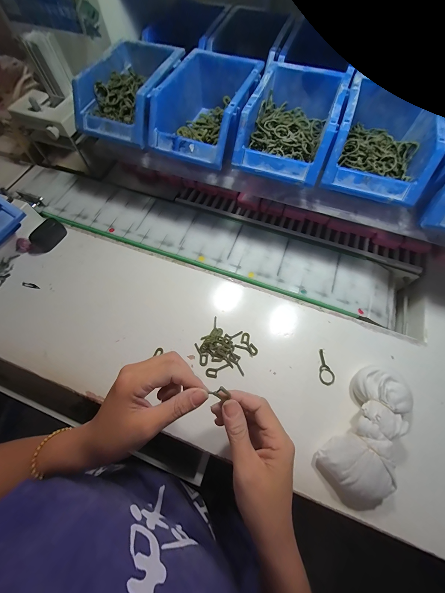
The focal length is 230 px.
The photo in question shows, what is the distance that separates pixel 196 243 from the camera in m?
0.430

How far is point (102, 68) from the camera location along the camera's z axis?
14.09 inches

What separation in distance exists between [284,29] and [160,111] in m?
0.280

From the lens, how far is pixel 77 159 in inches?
21.82

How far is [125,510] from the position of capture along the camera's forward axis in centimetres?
21.4

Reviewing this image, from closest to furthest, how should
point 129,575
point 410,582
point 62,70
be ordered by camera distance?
1. point 129,575
2. point 62,70
3. point 410,582

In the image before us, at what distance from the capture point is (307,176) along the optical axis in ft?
1.015

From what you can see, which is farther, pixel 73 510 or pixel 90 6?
pixel 90 6

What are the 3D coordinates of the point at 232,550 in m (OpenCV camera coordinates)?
(0.014, 0.364, 0.323)

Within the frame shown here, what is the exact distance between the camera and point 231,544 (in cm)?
32.6

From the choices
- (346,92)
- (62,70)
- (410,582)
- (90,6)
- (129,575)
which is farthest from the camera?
(410,582)

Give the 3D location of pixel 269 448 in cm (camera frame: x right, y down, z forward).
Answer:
(4.3, 14.2, 21.0)

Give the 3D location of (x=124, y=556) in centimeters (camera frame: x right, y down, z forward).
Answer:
(-8.1, 21.6, 18.7)

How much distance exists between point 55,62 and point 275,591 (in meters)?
0.791

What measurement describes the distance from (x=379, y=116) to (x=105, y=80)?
446 millimetres

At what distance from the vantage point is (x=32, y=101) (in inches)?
16.05

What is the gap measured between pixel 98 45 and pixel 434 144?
572mm

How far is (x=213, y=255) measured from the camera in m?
0.417

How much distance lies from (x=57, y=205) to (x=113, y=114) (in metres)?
0.230

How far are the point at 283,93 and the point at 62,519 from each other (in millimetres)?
594

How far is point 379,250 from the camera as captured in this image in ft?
1.410

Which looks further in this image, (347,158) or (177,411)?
(347,158)

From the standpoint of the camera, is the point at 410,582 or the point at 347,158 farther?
the point at 410,582
